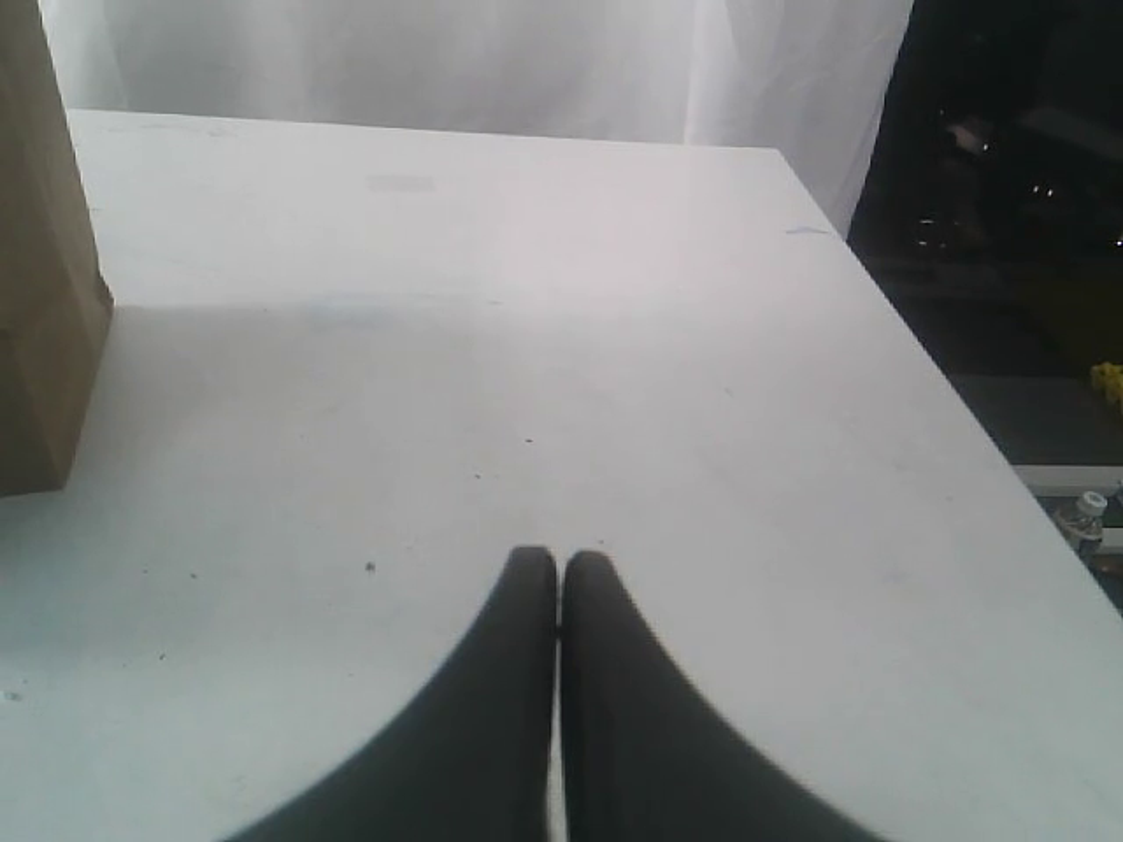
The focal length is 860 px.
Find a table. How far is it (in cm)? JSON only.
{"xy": [527, 316], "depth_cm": 50.1}
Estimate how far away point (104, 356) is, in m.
0.435
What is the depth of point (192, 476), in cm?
37.1
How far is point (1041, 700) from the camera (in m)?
0.313
